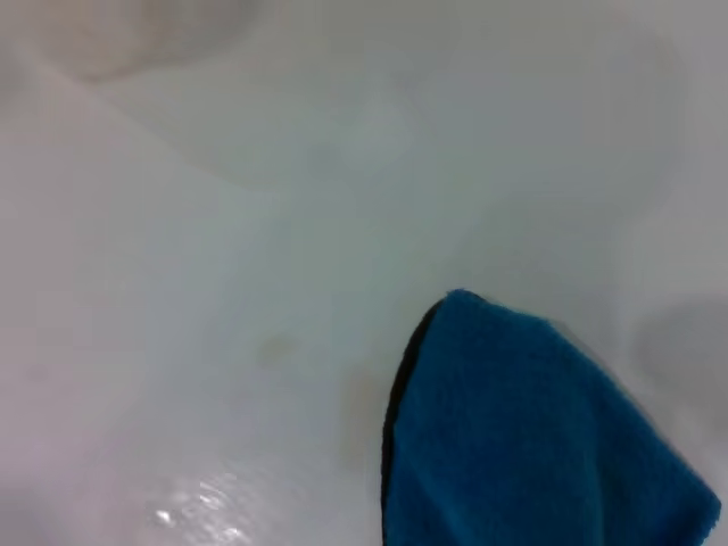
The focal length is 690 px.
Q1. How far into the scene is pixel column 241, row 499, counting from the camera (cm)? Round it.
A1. That's 22 centimetres.

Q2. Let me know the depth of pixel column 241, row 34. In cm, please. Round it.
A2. Roughly 23 centimetres from the viewpoint.

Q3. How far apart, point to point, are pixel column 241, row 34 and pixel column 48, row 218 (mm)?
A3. 87 millimetres or so.

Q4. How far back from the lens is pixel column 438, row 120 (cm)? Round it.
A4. The depth is 23 centimetres.

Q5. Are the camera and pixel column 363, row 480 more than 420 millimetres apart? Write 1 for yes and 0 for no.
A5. 0

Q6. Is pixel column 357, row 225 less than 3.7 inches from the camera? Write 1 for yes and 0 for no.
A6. 0

